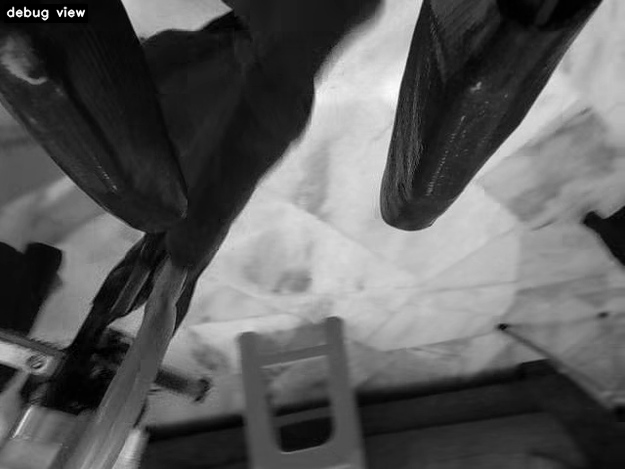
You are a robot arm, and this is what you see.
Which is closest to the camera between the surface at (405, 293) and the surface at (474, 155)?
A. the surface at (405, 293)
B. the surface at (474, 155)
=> B
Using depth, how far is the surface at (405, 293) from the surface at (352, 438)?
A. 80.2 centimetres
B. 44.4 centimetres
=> B
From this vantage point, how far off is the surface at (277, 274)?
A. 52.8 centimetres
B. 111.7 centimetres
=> B
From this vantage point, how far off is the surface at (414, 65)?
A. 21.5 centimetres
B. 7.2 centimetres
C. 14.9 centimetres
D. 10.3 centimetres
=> B
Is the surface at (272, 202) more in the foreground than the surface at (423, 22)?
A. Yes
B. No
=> B
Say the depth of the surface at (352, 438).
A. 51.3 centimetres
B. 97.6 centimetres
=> B
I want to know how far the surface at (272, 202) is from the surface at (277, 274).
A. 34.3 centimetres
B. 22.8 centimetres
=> B
